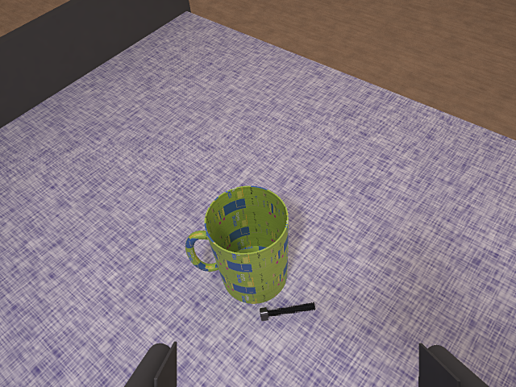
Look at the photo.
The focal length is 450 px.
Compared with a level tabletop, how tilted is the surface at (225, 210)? roughly 89 deg
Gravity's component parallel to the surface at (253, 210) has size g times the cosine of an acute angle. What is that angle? roughly 2 deg
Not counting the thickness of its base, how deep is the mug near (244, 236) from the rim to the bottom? roughly 120 millimeters
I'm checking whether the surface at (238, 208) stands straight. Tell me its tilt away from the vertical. roughly 1 deg
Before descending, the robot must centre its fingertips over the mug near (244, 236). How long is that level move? roughly 239 millimeters
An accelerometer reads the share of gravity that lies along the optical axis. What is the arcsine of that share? roughly 51 deg
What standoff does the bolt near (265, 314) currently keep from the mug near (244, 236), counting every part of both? roughly 10 millimeters
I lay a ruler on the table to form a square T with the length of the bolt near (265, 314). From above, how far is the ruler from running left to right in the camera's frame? roughly 87 deg
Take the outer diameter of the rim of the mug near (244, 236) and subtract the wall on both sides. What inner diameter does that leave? roughly 88 millimeters
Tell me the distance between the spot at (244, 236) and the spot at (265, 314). roughly 106 millimeters
